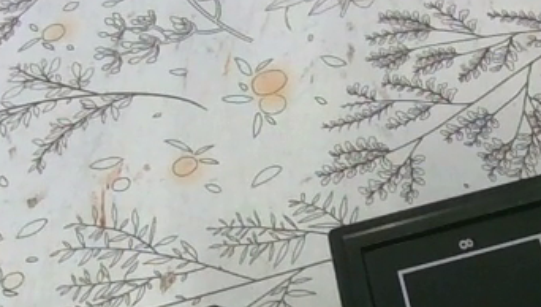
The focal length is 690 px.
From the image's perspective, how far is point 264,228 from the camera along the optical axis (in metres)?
0.224

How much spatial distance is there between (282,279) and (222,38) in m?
0.103

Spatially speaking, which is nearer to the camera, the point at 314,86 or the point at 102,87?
the point at 314,86

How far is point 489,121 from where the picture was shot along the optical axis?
0.222 metres

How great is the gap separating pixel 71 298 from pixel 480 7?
171 mm

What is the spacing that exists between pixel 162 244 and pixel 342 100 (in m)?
0.077

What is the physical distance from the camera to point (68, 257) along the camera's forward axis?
0.782ft

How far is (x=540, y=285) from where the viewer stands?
0.495ft

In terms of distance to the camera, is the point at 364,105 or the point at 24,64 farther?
the point at 24,64

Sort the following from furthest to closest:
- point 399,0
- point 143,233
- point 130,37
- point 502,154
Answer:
point 130,37, point 399,0, point 143,233, point 502,154

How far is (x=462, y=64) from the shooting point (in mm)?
238

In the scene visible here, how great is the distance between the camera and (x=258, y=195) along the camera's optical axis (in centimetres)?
23.2

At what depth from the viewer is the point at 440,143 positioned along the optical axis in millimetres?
223

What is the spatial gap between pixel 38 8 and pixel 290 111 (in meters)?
0.121

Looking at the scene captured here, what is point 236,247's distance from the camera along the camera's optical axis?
0.223m

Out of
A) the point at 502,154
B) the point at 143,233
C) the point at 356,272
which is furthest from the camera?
the point at 143,233

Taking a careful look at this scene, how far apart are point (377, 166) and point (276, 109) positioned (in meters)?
0.044

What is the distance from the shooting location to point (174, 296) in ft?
0.721

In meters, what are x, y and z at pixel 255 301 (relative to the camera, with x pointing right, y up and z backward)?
(-0.004, -0.045, -0.211)

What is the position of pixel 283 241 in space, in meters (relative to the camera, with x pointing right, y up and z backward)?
(0.005, -0.028, -0.220)

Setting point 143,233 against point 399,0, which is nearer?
point 143,233

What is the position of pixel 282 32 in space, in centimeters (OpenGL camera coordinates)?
(0.6, 4.5, -26.8)

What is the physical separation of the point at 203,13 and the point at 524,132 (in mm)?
134
